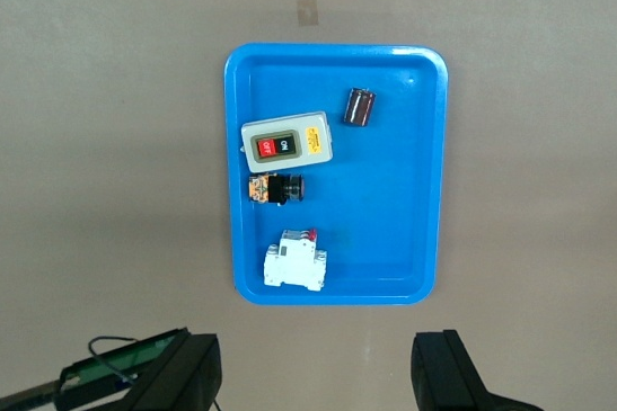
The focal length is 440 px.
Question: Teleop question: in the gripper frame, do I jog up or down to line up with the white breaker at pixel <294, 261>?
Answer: down

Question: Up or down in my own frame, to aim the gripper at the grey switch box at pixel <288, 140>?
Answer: up

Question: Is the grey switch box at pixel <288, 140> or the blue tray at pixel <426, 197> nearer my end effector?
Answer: the grey switch box

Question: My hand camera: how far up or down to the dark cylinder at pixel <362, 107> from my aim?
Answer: up 13.0 cm

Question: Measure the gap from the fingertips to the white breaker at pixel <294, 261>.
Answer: about 39.7 cm

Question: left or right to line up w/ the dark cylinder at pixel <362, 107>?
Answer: right

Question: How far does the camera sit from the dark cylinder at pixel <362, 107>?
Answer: about 52.4 cm

